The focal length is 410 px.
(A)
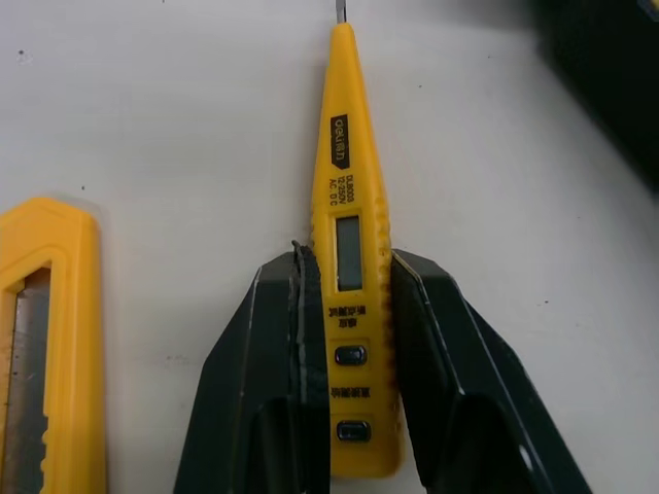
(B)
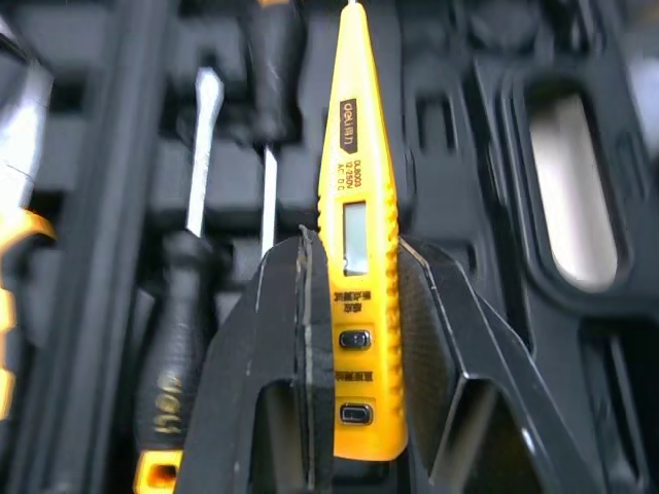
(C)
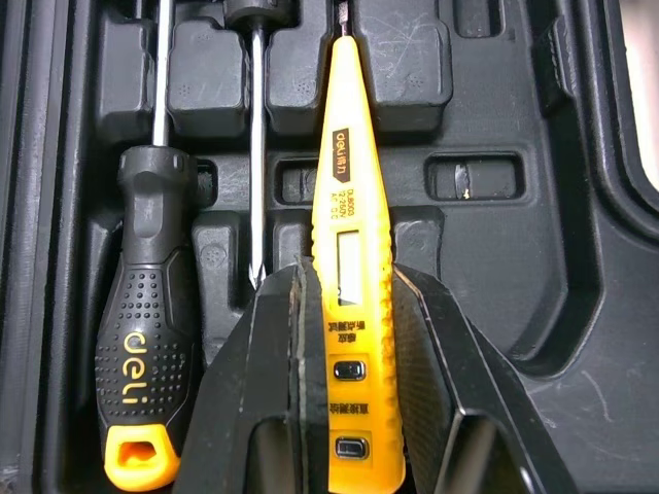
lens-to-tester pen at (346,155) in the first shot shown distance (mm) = 101
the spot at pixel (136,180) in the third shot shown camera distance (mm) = 101
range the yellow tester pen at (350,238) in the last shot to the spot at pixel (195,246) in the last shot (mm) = 42
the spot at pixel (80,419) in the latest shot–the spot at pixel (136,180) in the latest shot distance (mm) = 60
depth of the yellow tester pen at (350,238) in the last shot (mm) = 97
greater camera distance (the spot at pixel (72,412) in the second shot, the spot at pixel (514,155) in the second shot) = spot at pixel (514,155) in the second shot
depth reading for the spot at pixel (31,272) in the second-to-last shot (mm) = 129
